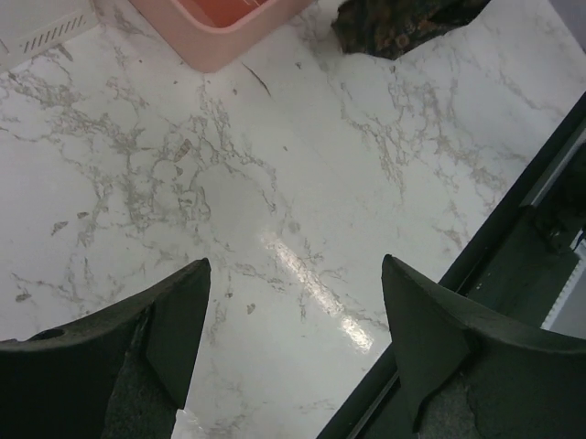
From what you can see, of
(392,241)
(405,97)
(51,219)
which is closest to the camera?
(51,219)

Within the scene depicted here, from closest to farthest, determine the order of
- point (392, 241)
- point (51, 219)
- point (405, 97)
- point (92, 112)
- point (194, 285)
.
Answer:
point (194, 285) < point (51, 219) < point (92, 112) < point (392, 241) < point (405, 97)

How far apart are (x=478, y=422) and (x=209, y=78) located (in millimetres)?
375

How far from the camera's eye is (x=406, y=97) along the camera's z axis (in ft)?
1.488

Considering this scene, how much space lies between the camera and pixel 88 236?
311 mm

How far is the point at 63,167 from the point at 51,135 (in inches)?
1.20

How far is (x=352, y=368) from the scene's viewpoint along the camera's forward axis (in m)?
0.376

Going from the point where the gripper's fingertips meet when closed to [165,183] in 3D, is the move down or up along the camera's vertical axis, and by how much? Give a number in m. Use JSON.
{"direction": "up", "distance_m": 0.054}

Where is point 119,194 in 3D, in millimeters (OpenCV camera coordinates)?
(-163, -24, 325)

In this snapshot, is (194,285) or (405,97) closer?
(194,285)

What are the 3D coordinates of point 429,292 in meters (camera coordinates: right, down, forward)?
(0.038, 0.021, 0.104)

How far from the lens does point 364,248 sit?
0.401 m

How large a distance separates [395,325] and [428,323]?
3.3 centimetres

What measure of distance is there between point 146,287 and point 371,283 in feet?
0.757

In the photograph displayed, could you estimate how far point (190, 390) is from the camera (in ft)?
1.053

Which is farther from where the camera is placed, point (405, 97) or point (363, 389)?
point (405, 97)

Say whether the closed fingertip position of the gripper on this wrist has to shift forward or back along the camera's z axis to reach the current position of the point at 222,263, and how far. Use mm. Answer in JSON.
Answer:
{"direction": "forward", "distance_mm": 198}

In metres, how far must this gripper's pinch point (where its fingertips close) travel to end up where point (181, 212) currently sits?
0.222

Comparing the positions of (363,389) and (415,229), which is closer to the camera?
(363,389)

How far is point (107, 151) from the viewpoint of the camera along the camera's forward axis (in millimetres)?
327

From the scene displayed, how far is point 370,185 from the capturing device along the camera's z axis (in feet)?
1.364

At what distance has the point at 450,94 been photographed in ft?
1.572

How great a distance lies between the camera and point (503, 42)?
1.744 feet

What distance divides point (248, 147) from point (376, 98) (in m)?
0.177

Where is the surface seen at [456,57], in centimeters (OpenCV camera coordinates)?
(21.9, -22.8, 49.4)

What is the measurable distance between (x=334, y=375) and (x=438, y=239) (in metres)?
0.203

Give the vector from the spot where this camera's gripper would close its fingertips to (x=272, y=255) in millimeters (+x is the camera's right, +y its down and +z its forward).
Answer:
(-25, 17, 215)
